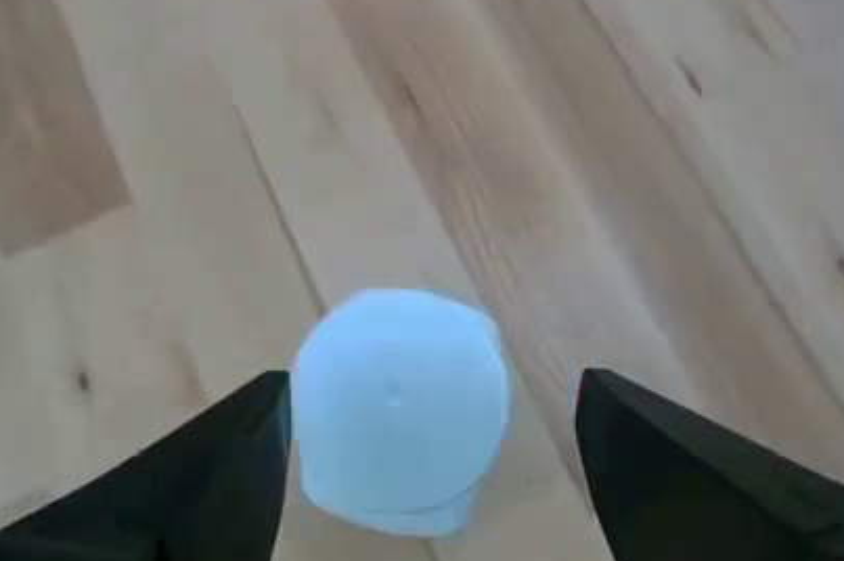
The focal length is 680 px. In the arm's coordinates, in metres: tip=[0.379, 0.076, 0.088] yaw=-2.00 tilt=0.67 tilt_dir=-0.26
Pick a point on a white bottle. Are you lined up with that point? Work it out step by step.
White bottle: pixel (398, 407)
Where the gripper would land if lowered vertically: (441, 407)
Error right in the image ≈ -0.008 m
Error up in the image ≈ 0.000 m
Image right, in the arm's axes = (cos(yaw), sin(yaw)) = (cos(-2.00), sin(-2.00)) = (-0.416, -0.909)
Image up, in the arm's axes = (-sin(yaw), cos(yaw)) = (0.909, -0.416)
Move = error right · image right + error up · image up = -0.008 · (-0.416, -0.909) + 0.000 · (0.909, -0.416) = (0.003, 0.007) m
Target = tip + move = (0.379, 0.076) + (0.003, 0.007) = (0.382, 0.083) m
Distance to move = √(0.003² + 0.007²) = 0.008 m
Lined up (within 0.02 m)? 0.008 < 0.02, so yes
